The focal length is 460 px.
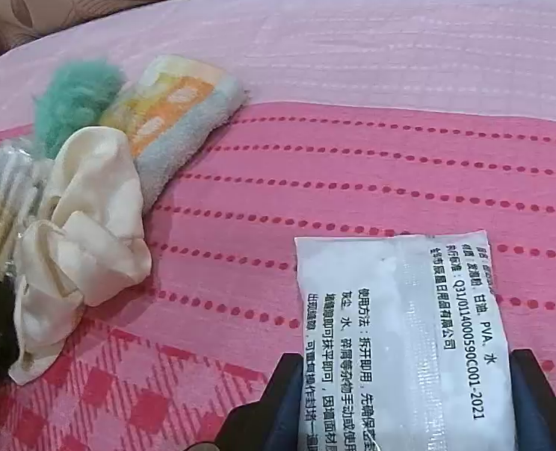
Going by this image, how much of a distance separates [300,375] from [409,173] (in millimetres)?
96

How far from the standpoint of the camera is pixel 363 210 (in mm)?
166

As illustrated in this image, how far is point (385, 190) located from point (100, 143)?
0.115 metres

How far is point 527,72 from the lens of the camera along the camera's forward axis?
19.9 centimetres

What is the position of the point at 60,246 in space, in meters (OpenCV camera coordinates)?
(-0.077, 0.006, 0.148)

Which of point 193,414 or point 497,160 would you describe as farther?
point 497,160

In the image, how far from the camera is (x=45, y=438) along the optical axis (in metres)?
0.141

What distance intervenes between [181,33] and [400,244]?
30.5 centimetres

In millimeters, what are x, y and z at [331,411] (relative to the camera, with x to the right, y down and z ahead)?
(11, 43, 102)

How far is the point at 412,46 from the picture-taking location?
0.241 meters

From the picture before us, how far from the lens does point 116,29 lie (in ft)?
1.416

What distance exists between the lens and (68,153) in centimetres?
16.5

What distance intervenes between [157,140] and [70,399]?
11.6 centimetres

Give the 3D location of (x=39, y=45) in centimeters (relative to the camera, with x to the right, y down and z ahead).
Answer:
(-33.5, -23.4, 52.8)

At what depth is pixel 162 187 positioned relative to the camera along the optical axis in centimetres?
20.9

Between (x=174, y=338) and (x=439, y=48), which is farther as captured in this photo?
(x=439, y=48)

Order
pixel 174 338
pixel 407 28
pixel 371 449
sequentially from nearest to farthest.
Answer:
pixel 371 449, pixel 174 338, pixel 407 28

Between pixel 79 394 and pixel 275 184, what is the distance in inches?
4.46

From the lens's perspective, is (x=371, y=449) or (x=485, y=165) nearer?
(x=371, y=449)

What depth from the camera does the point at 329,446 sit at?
9.7cm

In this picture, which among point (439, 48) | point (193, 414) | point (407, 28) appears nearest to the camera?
point (193, 414)

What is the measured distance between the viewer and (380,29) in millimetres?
265

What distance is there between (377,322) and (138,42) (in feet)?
1.172
